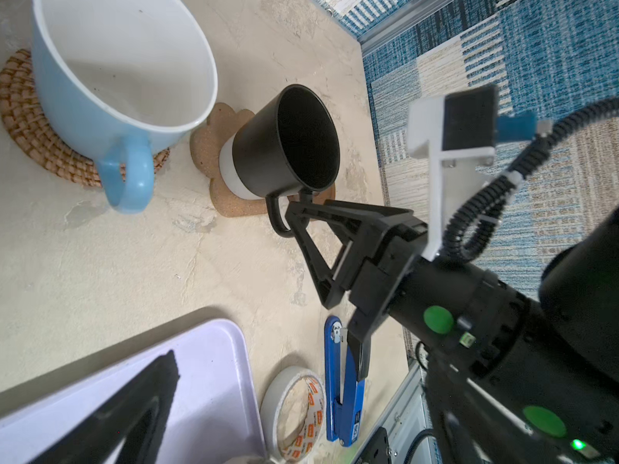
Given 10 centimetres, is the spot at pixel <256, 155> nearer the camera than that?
nope

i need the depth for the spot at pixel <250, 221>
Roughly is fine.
Looks like 30 centimetres.

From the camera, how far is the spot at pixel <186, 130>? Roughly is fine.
The spot at pixel <186, 130> sits about 14 centimetres away.

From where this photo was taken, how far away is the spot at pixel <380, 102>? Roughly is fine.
64 centimetres, roughly.

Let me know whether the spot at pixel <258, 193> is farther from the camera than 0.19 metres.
yep

